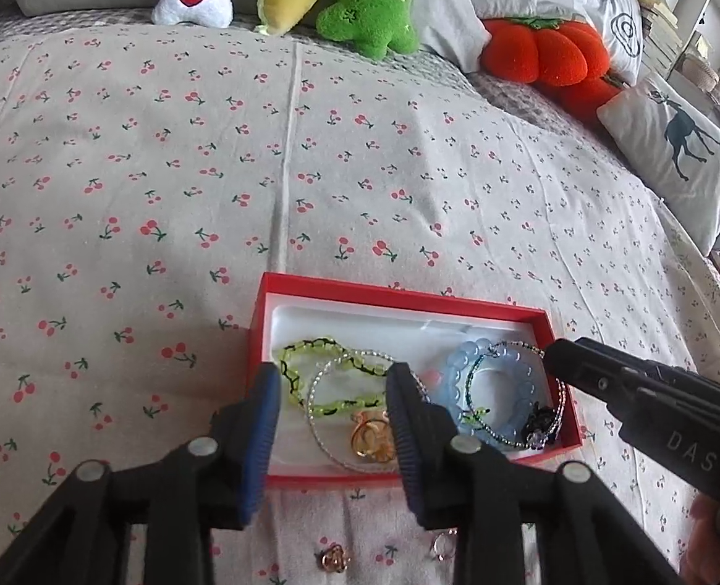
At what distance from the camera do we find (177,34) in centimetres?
29.1

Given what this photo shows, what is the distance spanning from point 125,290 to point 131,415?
0.249 ft

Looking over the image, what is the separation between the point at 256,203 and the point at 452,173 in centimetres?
19.5

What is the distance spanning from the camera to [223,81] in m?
0.293

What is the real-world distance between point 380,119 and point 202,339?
0.868ft

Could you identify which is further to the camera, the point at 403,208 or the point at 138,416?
the point at 403,208

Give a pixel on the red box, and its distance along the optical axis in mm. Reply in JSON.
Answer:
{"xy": [347, 482], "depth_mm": 132}

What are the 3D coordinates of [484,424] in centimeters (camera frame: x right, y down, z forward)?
(6.8, 7.1, 19.0)

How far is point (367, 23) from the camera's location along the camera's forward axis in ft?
1.450

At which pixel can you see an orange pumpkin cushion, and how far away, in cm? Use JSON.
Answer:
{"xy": [546, 52], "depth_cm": 59.4}

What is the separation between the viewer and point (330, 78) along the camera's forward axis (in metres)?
0.339

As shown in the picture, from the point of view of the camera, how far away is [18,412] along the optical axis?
0.126 m

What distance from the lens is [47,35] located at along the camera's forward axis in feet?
0.766

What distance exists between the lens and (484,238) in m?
0.333

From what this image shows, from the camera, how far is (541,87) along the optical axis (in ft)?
2.325

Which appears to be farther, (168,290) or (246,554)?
(168,290)

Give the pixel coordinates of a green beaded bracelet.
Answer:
(308,370)

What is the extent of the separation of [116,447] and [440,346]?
17.4 centimetres

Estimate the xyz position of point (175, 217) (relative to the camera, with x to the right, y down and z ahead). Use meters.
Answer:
(-0.119, -0.049, 0.224)

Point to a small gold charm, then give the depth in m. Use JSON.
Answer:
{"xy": [334, 558], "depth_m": 0.155}

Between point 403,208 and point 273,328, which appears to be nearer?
point 273,328

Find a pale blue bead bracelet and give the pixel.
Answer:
(518, 391)

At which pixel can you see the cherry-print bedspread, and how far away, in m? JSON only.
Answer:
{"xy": [101, 188], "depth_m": 0.215}
